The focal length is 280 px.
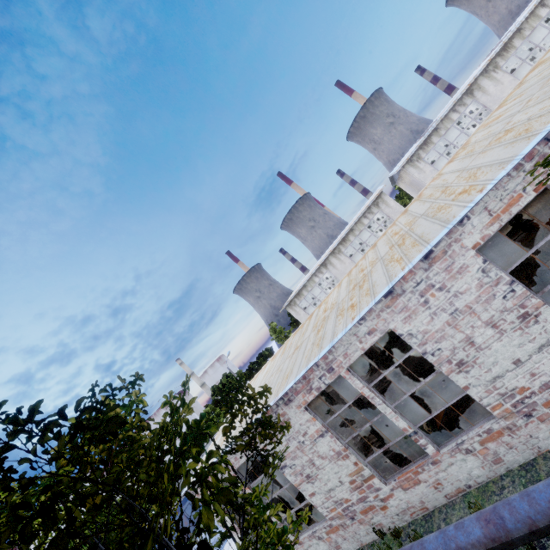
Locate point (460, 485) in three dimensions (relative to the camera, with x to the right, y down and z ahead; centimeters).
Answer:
(482, 547, 716)

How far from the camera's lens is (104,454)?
516 cm

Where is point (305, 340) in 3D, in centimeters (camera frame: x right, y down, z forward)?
(120, 259, 1082)

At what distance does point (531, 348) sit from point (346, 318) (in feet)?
13.3

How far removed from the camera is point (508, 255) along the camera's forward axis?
46.9 ft

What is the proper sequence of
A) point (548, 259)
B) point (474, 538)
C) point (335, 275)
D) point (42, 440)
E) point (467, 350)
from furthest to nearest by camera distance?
1. point (335, 275)
2. point (548, 259)
3. point (467, 350)
4. point (474, 538)
5. point (42, 440)

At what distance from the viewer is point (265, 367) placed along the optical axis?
15234 mm

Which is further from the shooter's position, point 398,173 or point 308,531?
point 398,173

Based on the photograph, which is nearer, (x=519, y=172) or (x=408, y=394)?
(x=519, y=172)

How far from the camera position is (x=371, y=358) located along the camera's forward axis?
61.8 ft

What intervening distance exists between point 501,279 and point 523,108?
15.9ft

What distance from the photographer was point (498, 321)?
612cm

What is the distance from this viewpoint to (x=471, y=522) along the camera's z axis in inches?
203

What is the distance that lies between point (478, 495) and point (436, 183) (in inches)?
368

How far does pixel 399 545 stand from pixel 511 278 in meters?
7.70

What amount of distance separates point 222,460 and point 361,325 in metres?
4.45

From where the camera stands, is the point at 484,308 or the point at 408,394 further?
the point at 408,394

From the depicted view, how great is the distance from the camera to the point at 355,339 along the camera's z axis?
740cm

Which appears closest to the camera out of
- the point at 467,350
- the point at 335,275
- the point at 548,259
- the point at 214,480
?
the point at 214,480

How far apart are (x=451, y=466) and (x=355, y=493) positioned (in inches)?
118

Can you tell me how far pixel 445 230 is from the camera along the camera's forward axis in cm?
603

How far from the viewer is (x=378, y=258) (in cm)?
971

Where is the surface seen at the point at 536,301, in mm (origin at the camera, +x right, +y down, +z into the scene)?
(5512, 552, 5793)
